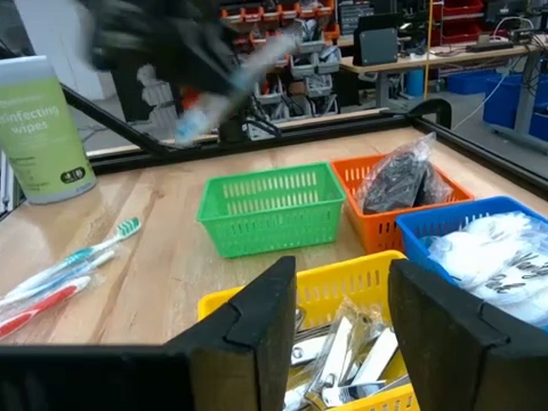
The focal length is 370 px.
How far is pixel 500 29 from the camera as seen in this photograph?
9.190ft

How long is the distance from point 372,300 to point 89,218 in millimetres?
439

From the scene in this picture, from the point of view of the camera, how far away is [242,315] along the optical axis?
6.9cm

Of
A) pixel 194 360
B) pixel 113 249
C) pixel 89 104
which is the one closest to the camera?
pixel 194 360

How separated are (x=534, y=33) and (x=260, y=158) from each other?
123.45 inches

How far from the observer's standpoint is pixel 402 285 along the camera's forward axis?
0.293ft

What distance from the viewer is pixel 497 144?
315.0cm

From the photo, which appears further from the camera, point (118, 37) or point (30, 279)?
point (30, 279)

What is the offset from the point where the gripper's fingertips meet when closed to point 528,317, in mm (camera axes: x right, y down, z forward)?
(135, 49, 104)

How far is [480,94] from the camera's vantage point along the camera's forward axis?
4.299 meters

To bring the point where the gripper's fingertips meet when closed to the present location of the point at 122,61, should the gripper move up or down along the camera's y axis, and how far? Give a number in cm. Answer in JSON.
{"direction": "up", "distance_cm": 14.1}

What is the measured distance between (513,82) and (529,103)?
35.0 cm

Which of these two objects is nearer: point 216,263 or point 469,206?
point 469,206

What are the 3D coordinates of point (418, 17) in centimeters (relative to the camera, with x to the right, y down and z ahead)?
(111.9, -145.3, 277.9)

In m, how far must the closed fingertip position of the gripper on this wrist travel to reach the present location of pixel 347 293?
0.181

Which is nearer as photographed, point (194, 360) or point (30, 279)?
point (194, 360)

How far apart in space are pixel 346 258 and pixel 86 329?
0.250m

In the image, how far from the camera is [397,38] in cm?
231.3

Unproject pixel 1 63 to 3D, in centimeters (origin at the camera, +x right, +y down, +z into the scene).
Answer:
(-37.2, -19.5, 53.7)

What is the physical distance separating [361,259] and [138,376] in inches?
9.87

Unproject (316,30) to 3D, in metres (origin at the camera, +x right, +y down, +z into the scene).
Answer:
(0.270, -1.091, 2.294)

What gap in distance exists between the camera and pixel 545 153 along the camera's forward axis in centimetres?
285.5

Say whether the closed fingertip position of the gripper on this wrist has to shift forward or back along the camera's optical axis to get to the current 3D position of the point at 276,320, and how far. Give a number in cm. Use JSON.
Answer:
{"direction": "back", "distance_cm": 3.5}

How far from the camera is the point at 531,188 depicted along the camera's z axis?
434mm

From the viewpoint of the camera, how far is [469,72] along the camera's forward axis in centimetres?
435.3

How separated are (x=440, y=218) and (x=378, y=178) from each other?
84 mm

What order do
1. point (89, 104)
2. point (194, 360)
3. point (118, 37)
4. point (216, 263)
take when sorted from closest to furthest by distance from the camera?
point (194, 360), point (118, 37), point (216, 263), point (89, 104)
